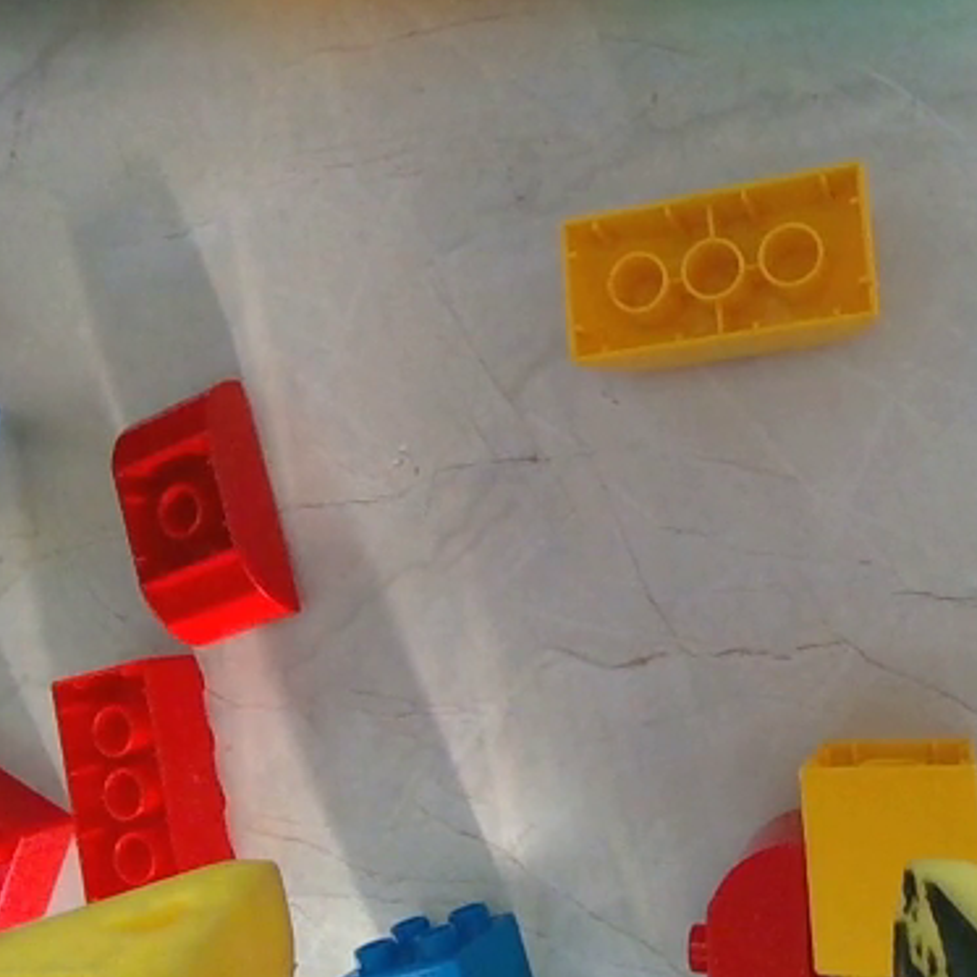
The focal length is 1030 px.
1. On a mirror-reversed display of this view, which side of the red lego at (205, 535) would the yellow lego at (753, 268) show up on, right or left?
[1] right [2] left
2
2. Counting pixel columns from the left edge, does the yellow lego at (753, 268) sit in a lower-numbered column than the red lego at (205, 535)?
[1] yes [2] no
2
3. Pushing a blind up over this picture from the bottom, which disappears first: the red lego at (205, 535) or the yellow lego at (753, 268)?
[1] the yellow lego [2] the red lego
2
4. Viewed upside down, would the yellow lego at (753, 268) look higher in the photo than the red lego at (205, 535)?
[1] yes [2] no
2
